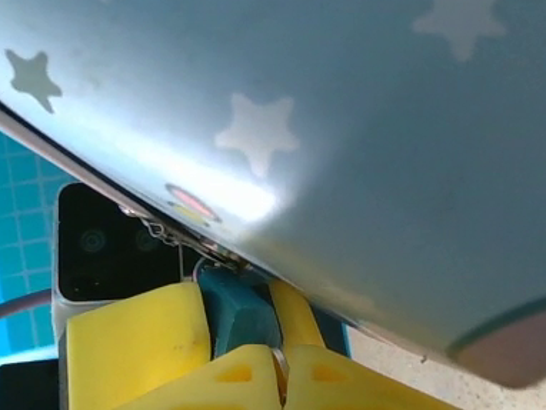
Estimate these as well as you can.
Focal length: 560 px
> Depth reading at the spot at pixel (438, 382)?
Approximately 15 inches
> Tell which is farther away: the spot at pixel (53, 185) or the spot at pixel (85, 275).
The spot at pixel (53, 185)
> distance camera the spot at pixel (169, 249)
Approximately 8 inches
